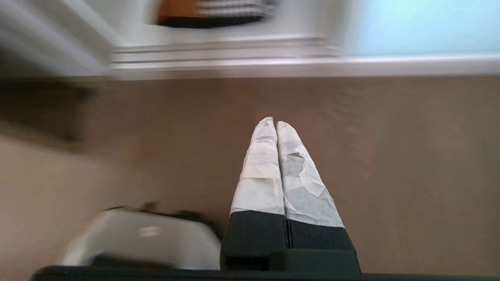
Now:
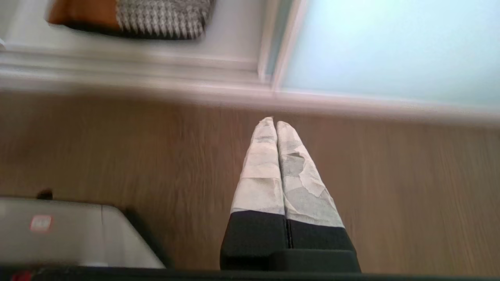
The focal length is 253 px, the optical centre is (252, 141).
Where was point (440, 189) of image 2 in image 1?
out of view
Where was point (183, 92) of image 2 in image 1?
[256, 70]
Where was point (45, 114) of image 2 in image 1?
[151, 98]
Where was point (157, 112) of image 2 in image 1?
[234, 89]
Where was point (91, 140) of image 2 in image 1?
[185, 116]
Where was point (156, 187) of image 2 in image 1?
[237, 152]
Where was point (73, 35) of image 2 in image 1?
[167, 32]
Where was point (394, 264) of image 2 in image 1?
[476, 230]
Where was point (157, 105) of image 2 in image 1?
[234, 83]
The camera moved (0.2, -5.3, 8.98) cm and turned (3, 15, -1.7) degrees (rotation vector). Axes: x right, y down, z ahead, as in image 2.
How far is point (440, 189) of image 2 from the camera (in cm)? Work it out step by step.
In image 1: out of view, so can't triangulate
Depth by eye ≈ 76.7 cm
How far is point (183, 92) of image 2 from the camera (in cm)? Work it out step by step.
In image 1: (256, 70)
Lens distortion: small
Corrected for the turn = (256, 70) rotated by (-3, -15, 1.7) degrees = (191, 81)
Shift in y = 81 - 92 = -11 px
Pixels from centre = 81 - 141 = -60 px
Depth = (focal length × move down - pixels from centre × move ahead) / shift = (253 × (-5.3) - (-60) × 8.98) / (-11) = (-1340.9 - (-538.8)) / (-11) = -802.1 / (-11) = 72.9 cm
